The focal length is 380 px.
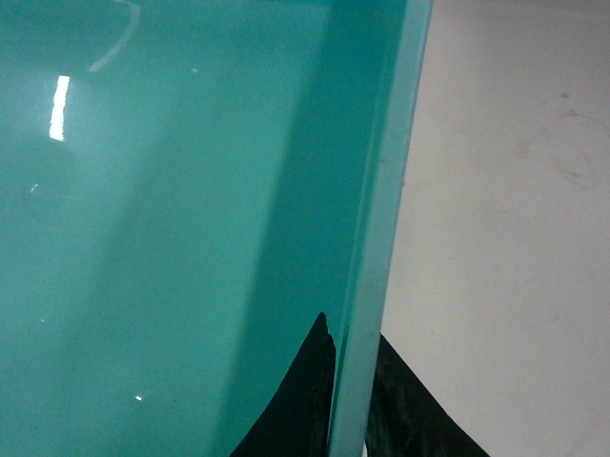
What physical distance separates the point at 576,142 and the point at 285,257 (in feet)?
0.763

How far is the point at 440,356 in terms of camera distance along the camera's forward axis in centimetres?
21.1

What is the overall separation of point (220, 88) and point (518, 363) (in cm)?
21.0

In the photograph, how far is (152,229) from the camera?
15.8 cm

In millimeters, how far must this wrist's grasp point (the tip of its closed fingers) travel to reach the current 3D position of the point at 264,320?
55

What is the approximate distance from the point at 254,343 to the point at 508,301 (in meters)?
0.156

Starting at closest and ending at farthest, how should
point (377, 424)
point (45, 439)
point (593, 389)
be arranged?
point (377, 424) < point (45, 439) < point (593, 389)

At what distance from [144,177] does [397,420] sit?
14.0 centimetres

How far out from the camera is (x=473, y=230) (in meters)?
0.237

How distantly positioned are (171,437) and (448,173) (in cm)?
21.1

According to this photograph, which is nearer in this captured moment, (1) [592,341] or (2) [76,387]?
(2) [76,387]

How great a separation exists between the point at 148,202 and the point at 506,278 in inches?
7.88

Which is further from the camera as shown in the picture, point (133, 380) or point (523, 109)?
point (523, 109)

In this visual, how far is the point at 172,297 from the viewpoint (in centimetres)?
15.2

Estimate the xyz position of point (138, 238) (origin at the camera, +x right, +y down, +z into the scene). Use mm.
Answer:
(-72, 1, 157)

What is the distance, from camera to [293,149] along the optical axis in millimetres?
161

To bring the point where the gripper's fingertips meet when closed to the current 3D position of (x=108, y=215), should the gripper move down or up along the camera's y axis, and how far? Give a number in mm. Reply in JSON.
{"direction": "up", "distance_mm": 31}

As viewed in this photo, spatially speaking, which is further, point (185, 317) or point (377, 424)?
point (185, 317)

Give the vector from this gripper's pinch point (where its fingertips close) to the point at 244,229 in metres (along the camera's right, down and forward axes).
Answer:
(-0.037, -0.025, 0.054)

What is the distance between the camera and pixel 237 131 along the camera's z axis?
0.163 m

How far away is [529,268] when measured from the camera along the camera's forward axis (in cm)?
23.0

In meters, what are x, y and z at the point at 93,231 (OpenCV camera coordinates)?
(-0.092, -0.002, 0.159)

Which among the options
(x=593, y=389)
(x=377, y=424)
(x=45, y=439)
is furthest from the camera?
(x=593, y=389)

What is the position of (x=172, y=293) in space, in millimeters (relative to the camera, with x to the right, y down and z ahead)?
(-56, 23, 153)

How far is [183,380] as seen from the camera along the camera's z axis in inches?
5.69

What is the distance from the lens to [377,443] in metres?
0.076

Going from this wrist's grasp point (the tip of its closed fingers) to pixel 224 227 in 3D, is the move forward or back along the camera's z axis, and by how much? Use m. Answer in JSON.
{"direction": "forward", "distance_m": 0.055}
